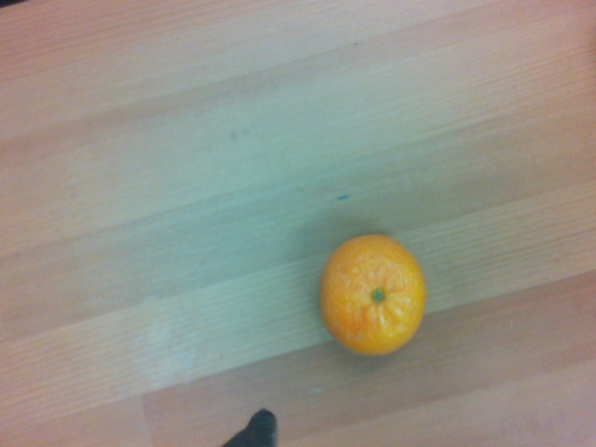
The tangerine at [372, 294] has a depth from the camera of 25 cm.
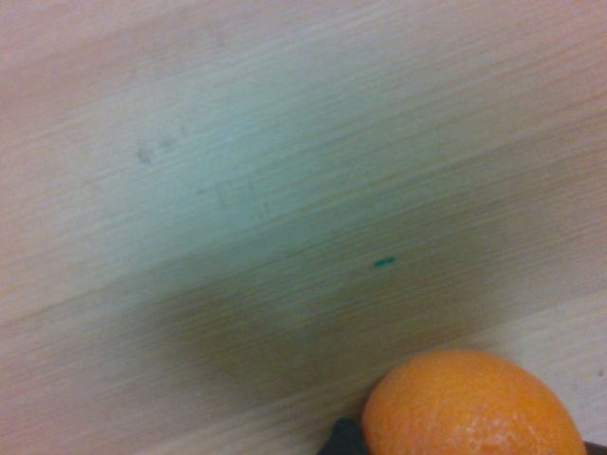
The spot at [19, 101] has a depth from the camera of 13 cm.
